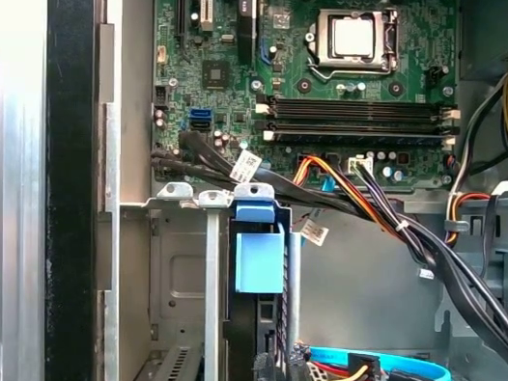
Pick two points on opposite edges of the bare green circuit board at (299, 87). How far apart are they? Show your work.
Real size: about 24.3 cm
Edge pixels: (155, 87), (455, 87)
Size in the image = 455 - 155 = 300 px
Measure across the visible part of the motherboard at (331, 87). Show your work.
Real size: about 24.3 cm
Edge pixels: (154, 87), (455, 87)
Size in the image = 455 - 154 = 301 px
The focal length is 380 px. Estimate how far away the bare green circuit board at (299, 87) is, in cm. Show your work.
Depth = focal length * real size / size in the image = 380 * 24.3 / 300 = 30.8 cm
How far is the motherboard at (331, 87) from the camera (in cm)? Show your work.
Depth = focal length * real size / size in the image = 380 * 24.3 / 301 = 30.7 cm
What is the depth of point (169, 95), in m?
0.300
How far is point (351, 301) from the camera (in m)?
0.331
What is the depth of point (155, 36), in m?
0.301
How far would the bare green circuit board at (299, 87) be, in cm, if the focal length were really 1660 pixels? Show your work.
Depth = focal length * real size / size in the image = 1660 * 24.3 / 300 = 134.5 cm
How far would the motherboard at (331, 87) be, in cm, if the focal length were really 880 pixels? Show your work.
Depth = focal length * real size / size in the image = 880 * 24.3 / 301 = 71.0 cm
